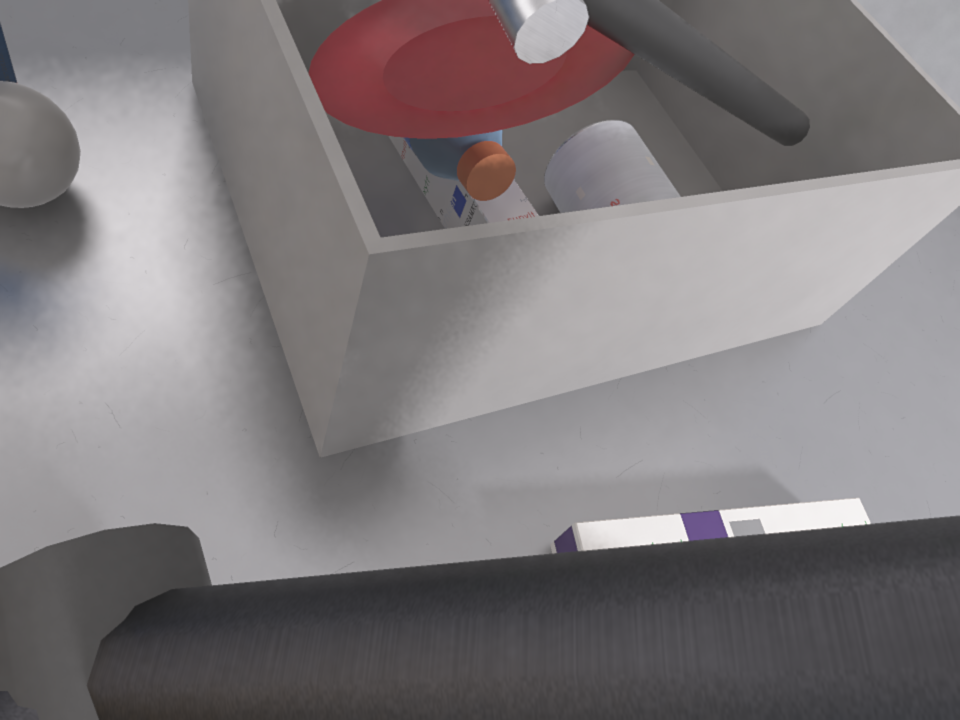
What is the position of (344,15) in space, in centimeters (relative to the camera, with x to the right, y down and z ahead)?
(-9.5, -24.1, 50.5)

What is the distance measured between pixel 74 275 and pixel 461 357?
22.9cm

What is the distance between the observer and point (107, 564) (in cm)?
24.7

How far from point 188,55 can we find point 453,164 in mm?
257

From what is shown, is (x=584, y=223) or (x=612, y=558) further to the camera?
(x=584, y=223)

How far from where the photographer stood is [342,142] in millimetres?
516

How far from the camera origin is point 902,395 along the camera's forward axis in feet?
1.789

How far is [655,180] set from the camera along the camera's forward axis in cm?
47.3

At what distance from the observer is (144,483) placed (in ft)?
1.166

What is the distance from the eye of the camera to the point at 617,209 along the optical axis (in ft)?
0.990

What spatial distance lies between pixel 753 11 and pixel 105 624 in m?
0.577

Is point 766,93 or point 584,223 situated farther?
point 766,93

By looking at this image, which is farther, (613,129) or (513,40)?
(613,129)

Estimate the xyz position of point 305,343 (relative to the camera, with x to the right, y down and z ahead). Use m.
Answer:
(-0.088, -0.008, 0.364)

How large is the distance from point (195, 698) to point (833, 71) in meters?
0.534

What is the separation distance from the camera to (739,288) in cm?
42.5

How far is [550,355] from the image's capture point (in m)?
0.396
